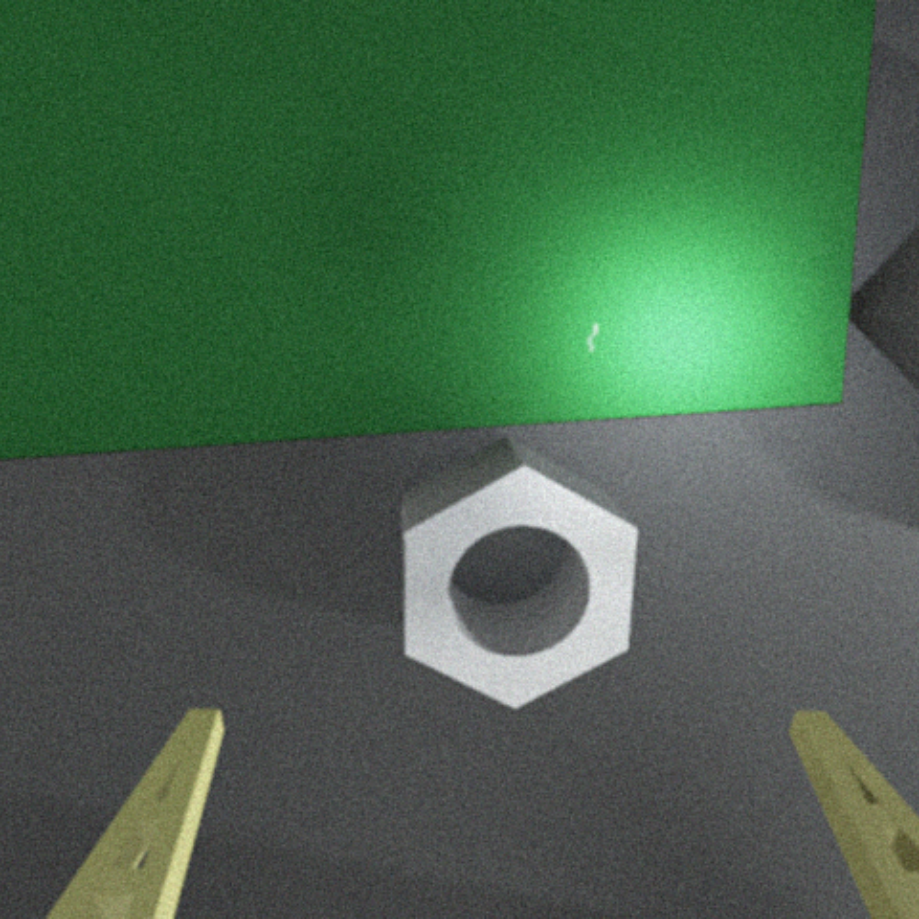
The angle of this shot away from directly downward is 17 degrees.
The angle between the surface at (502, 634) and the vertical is 0 degrees.
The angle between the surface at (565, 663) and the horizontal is 0 degrees.
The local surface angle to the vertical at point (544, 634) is 0 degrees.
